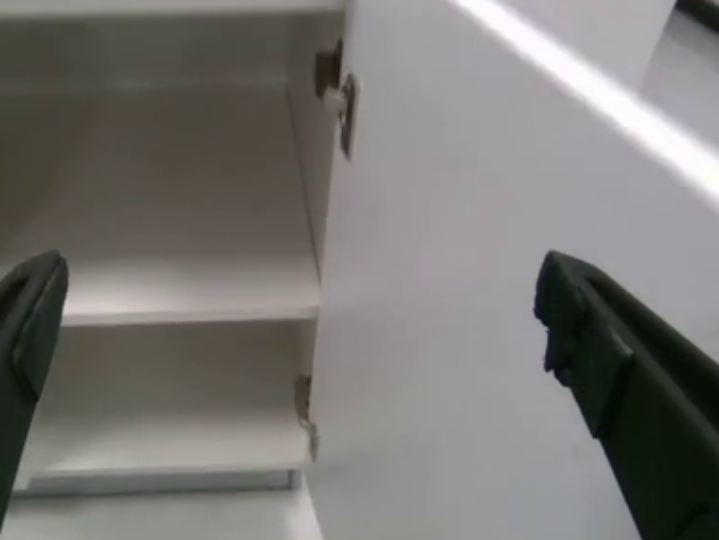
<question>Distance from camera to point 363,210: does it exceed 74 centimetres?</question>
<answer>No.</answer>
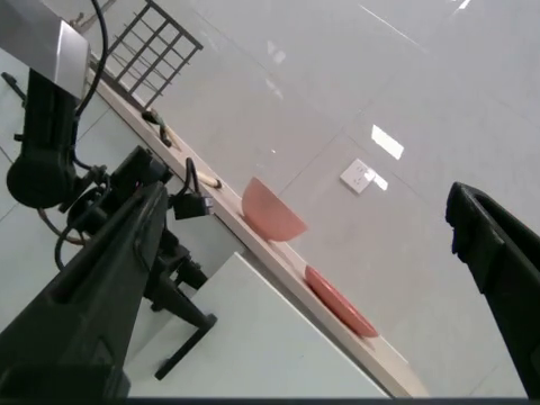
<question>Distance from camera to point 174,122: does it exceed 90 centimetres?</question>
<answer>Yes.</answer>
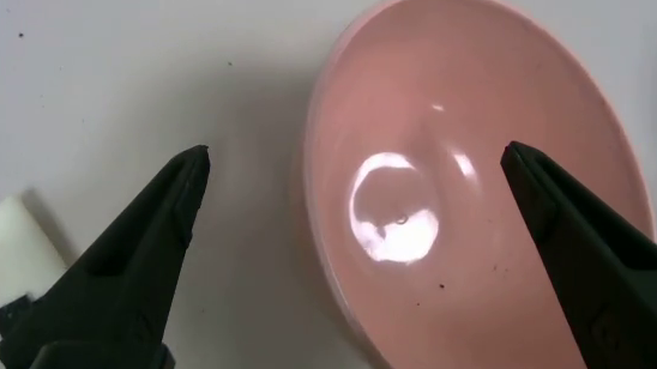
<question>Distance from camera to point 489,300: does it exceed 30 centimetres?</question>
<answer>No.</answer>
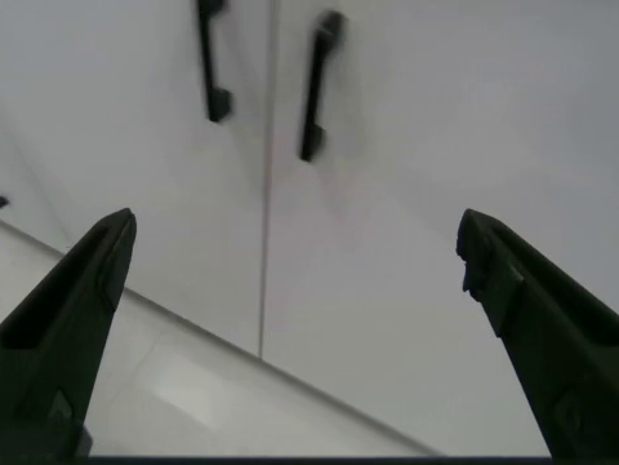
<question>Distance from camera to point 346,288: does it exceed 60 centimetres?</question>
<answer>No.</answer>
